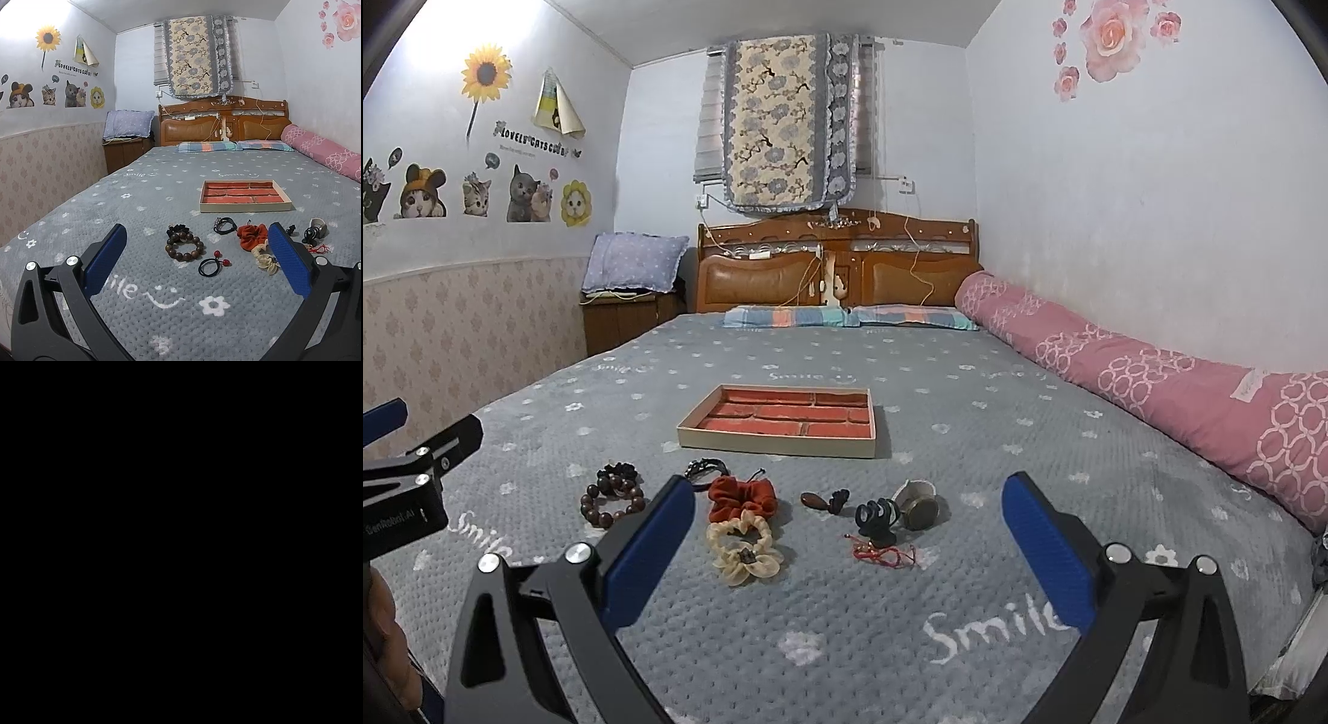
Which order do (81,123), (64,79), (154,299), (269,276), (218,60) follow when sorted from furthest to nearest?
(218,60) > (81,123) > (64,79) > (269,276) > (154,299)

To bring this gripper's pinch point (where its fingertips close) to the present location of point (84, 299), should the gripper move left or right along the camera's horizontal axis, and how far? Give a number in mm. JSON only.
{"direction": "left", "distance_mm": 50}

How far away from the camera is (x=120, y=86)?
89.02 inches

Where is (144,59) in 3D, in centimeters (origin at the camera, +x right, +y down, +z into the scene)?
(-58.1, -179.2, 208.2)

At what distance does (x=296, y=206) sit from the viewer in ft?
1.74

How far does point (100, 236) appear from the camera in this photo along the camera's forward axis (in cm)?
46.1

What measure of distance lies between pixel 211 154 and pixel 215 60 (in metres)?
1.42

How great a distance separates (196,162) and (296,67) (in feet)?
5.95

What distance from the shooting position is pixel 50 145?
4.067ft

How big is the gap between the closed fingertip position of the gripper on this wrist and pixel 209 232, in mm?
370

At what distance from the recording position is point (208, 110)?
7.058 feet

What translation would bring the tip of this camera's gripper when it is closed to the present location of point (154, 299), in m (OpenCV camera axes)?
(-0.064, 0.187, 0.129)

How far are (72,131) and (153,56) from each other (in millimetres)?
1585

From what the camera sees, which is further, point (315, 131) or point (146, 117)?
point (146, 117)

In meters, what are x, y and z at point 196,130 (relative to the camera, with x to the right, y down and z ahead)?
(0.204, -0.636, 2.112)

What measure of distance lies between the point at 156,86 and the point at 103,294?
249.1 centimetres

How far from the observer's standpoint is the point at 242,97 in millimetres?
2012

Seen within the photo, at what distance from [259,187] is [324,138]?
115.8 centimetres

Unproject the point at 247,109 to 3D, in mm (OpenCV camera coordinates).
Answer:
(889, -960, 2049)

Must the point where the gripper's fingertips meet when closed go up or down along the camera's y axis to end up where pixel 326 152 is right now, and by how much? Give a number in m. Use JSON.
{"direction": "up", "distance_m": 0.248}

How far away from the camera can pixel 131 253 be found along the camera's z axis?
0.40 m

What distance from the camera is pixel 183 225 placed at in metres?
0.50

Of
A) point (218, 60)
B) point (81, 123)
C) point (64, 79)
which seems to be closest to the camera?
point (64, 79)

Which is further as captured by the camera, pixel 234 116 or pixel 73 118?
pixel 234 116

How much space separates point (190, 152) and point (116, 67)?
1919 millimetres

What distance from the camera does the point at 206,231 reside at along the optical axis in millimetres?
482

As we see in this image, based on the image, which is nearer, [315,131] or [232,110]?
[315,131]
